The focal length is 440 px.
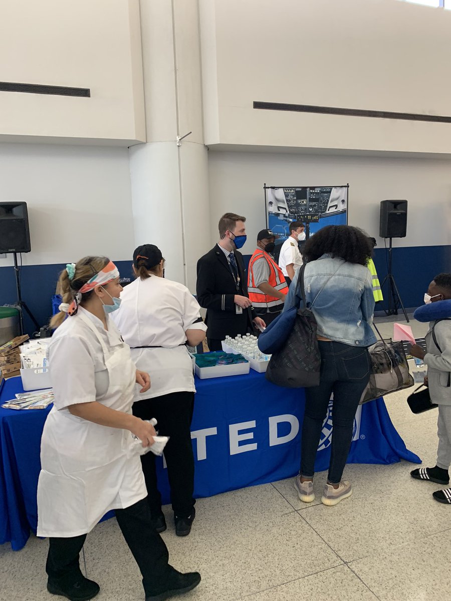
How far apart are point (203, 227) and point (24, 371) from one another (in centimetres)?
391

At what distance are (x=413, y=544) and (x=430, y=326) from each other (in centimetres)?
109

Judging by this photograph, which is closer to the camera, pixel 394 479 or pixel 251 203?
pixel 394 479

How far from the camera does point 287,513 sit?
233 centimetres

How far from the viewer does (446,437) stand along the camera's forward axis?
2402 mm

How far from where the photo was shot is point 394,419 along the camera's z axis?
11.3 ft

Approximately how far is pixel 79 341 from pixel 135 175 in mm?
4752

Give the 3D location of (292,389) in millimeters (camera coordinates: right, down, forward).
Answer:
(393, 522, 2596)

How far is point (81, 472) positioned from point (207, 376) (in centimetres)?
103

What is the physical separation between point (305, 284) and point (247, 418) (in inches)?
33.2

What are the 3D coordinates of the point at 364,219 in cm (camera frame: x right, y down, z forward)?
(229, -133, 730)

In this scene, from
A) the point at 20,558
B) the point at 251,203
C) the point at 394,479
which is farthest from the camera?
the point at 251,203

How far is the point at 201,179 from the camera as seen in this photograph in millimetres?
5801

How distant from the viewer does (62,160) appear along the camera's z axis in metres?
5.57

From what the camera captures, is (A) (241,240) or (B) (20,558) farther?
(A) (241,240)

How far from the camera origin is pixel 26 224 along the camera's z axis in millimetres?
5070

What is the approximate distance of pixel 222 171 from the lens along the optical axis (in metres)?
6.30

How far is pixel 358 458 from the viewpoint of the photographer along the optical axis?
2791mm

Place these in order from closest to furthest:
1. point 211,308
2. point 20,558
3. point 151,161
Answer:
point 20,558
point 211,308
point 151,161

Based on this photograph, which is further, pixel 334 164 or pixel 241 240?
pixel 334 164

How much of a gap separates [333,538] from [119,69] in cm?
526

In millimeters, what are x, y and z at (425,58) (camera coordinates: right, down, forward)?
(3049, -3699, 6754)

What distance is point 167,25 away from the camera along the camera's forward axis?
536 cm
